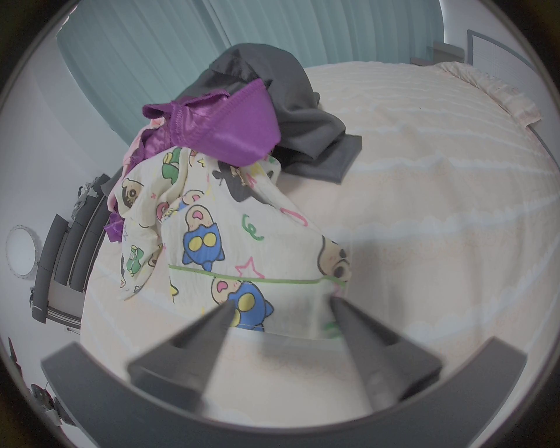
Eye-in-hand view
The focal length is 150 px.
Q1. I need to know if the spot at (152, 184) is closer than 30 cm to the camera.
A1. yes

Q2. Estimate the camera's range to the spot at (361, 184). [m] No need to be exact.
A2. I'd estimate 0.13 m.

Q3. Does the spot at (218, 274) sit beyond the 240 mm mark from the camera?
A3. no

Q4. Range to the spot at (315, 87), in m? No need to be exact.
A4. Close to 0.32 m.

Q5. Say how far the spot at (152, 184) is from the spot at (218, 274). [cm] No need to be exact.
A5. I'd say 13 cm.

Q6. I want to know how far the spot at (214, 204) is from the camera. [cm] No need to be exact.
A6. Estimated at 12 cm.

